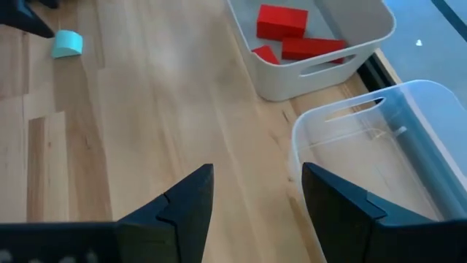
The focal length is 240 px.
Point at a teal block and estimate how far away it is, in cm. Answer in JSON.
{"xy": [67, 44], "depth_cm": 31.0}
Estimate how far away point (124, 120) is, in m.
0.283
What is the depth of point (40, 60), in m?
0.320
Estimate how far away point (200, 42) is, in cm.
32.3
